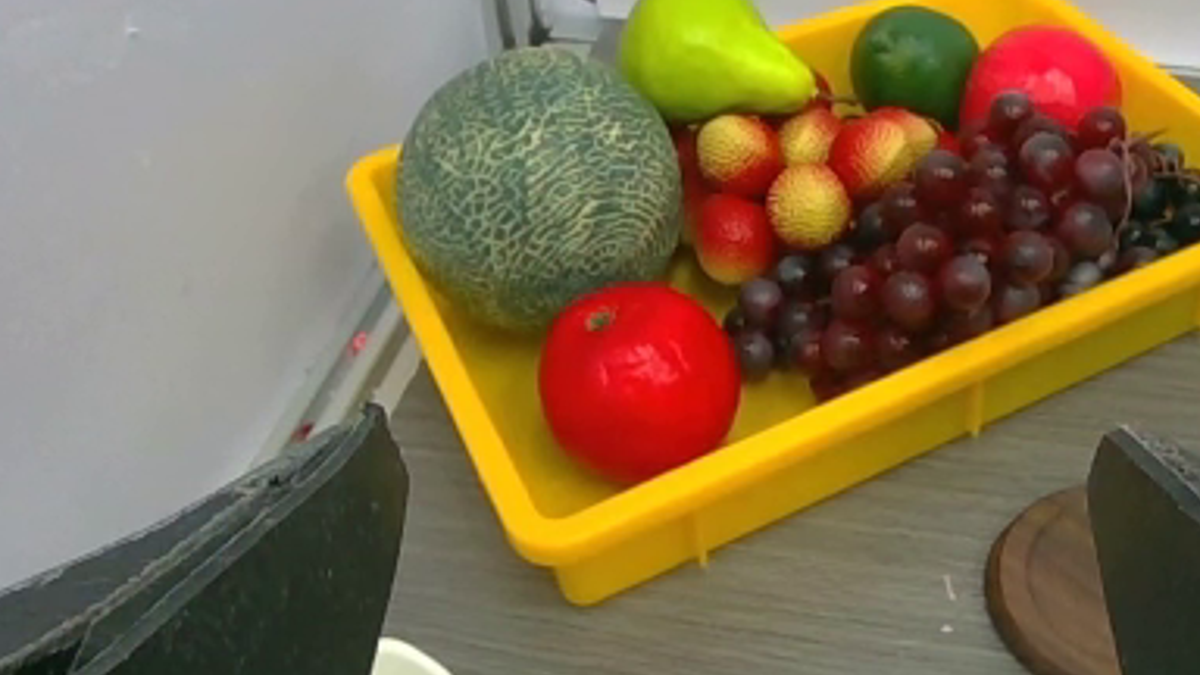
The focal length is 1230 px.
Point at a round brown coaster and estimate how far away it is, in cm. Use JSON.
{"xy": [1045, 585], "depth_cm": 44.0}
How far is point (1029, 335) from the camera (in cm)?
46.2
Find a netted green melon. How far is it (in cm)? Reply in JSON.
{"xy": [539, 179], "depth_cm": 47.1}
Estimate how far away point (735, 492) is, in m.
0.446
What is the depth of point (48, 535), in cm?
43.5
